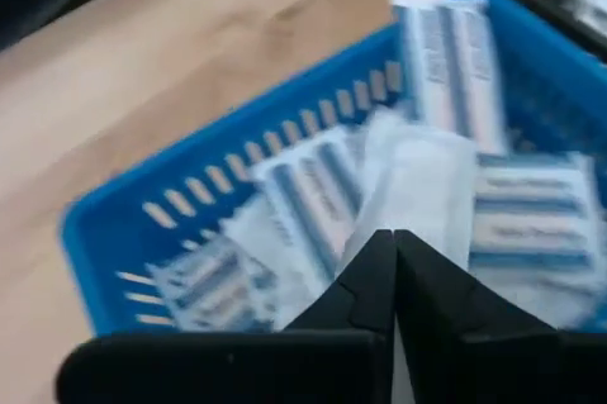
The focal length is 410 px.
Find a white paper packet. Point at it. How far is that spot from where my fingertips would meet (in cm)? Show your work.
Where the fingertips would meet: pixel (395, 251), depth ≈ 11.0 cm
White paper packet: pixel (446, 36), depth ≈ 14.4 cm
Ahead = object depth - fingertip depth = 14.4 - 11.0 = 3.4 cm
Right of the fingertips ≈ 2.1 cm
Down from the fingertips ≈ -7.0 cm
Straight-line distance = sqrt(ahead^2 + right^2 + down^2) = sqrt(3.4^2 + 2.1^2 + (-7.0)^2) = 8.1 cm
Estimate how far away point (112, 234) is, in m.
0.13
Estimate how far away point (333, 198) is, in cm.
13.1
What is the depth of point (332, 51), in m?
0.22
